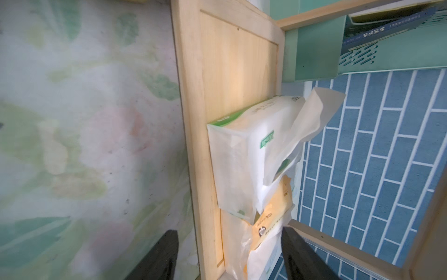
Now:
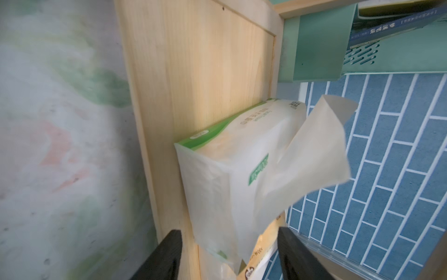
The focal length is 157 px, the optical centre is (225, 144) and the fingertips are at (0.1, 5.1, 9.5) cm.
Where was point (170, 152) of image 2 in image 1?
[203, 131]
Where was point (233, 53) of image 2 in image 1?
[245, 61]
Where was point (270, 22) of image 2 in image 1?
[273, 34]
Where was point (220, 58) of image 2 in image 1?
[236, 65]
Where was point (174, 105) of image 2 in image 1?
[206, 98]
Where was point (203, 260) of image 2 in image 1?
[224, 223]
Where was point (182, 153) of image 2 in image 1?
[212, 131]
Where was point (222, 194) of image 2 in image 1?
[242, 155]
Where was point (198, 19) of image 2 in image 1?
[222, 39]
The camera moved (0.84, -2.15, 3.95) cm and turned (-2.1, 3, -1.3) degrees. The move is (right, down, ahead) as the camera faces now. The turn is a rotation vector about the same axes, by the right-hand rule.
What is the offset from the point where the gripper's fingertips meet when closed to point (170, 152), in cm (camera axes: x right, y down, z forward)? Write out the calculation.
In image 1: (203, 131)
Lens distortion: small
With the camera's turn undone = (203, 131) rotated by (2.1, -3, 1.3) degrees = (195, 124)
Parallax in y = 124 - 152 = -28 px
Pixels from centre = 124 - 144 = -20 px
Depth = (focal length * move down - pixels from centre * move ahead) / parallax = (157 * (-2.15) - (-20) * 3.95) / (-28) = (-337.55 - (-79)) / (-28) = -258.55 / (-28) = 9.2 cm
Right of the camera = (x - centre x) * depth / focal length = (170 - 225) * 9.2 / 157 = -3.2 cm
Down from the camera = (y - centre y) * depth / focal length = (152 - 144) * 9.2 / 157 = 0.5 cm
From the fingertips = (right, down, depth) - fingertips = (-3.2, 0.5, 9.2) - (0.1, 5.1, 9.5) = (-3.3, -4.6, -0.3) cm
Would closing now pinch that exact spot? no
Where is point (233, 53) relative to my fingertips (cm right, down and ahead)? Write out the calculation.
In image 1: (245, 61)
Lens distortion: small
With the camera's turn undone = (245, 61) rotated by (2.1, -3, 1.3) degrees = (239, 54)
Parallax in x = 239 - 233 = 6 px, too small to triangulate
Depth by eye ~ 13.4 cm
Right of the camera ~ 0.7 cm
Down from the camera ~ -7.3 cm
From the fingertips = (right, down, depth) - fingertips = (0.7, -7.3, 13.4) - (0.1, 5.1, 9.5) = (0.6, -12.4, 3.9) cm
Would closing now pinch that exact spot? no
